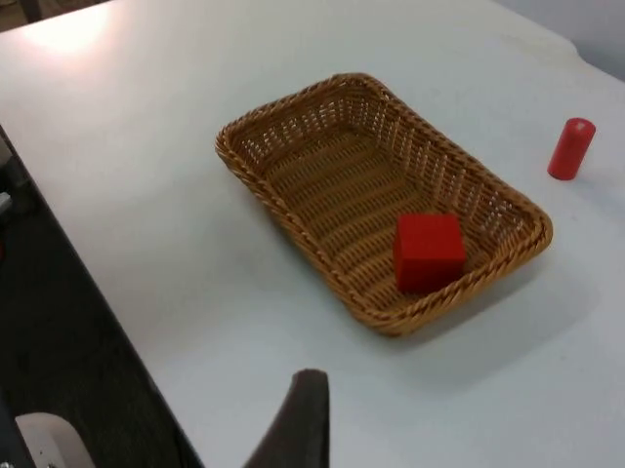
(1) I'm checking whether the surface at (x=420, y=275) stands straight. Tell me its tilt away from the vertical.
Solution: roughly 3 deg
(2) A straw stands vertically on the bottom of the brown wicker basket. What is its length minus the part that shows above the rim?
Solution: roughly 5 centimeters
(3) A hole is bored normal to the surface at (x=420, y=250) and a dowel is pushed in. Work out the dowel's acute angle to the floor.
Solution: roughly 87 deg
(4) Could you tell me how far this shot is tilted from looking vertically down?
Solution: roughly 44 deg
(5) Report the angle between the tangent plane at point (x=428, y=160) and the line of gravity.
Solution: roughly 16 deg
